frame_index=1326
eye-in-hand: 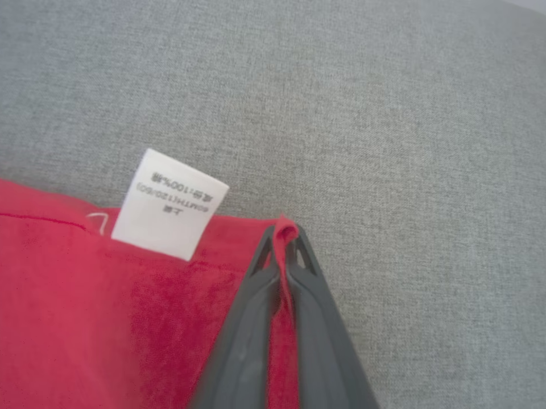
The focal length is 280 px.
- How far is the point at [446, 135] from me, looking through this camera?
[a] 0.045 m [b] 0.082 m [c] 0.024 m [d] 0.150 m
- d
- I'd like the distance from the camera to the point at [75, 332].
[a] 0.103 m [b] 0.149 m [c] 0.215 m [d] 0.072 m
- a
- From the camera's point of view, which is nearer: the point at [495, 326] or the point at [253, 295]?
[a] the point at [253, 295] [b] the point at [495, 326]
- a
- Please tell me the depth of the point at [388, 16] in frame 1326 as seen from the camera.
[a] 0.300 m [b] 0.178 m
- b
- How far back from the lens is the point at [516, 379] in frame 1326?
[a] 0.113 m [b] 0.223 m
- a
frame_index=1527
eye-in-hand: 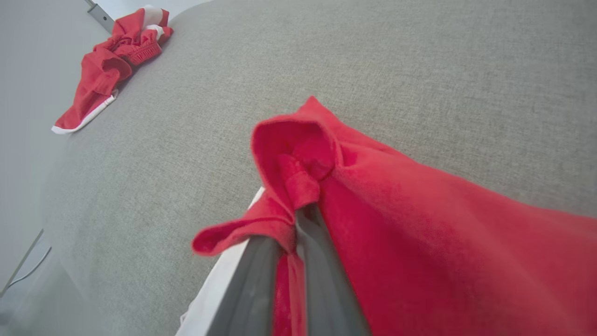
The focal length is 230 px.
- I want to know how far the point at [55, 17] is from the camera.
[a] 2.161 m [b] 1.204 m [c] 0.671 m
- c
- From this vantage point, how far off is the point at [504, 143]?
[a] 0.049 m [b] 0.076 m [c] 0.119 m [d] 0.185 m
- c
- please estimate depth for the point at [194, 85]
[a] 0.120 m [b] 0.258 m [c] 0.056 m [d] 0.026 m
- b
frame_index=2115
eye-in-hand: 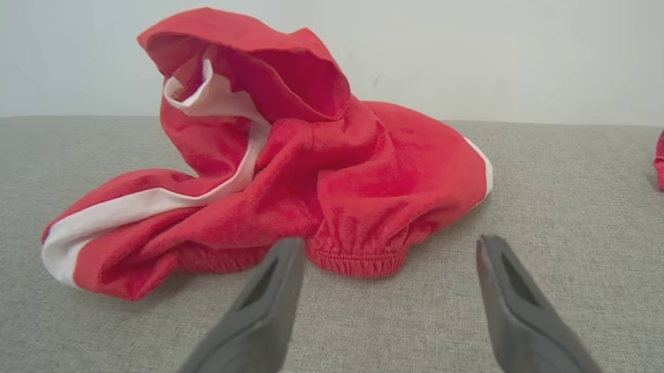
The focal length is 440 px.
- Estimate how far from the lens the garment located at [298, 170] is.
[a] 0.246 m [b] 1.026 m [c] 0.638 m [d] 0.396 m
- a
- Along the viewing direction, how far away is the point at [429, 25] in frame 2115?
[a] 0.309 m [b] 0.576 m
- b
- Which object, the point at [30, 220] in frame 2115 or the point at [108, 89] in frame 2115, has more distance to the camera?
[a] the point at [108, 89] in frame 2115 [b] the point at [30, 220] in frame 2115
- a
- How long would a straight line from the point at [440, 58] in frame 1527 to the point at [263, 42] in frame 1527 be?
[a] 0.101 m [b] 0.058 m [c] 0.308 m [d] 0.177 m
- d
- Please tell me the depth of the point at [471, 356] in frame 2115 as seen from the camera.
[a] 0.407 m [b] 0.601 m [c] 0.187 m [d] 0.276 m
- c
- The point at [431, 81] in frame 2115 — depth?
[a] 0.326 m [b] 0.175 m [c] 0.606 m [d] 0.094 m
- c
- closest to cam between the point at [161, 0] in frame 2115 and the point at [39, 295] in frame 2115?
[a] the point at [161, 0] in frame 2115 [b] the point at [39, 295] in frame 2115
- b
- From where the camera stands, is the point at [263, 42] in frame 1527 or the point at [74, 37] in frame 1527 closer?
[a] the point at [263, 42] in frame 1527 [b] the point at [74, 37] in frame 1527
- a
